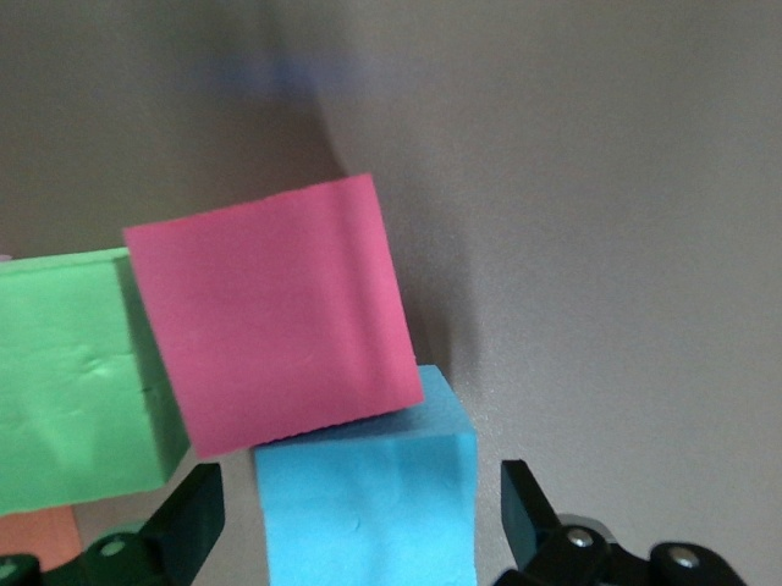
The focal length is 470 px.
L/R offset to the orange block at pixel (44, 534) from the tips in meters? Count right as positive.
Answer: -0.104
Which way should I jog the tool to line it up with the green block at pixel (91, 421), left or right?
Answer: left
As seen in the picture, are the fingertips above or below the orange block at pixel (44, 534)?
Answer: above
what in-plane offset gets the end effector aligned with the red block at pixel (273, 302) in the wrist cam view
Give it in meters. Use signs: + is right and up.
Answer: (-0.017, 0.064)
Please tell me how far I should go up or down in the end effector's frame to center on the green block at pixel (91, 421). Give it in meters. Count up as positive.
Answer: 0.037
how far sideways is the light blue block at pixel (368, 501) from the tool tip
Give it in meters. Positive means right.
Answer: 0.004
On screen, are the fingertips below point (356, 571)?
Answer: no
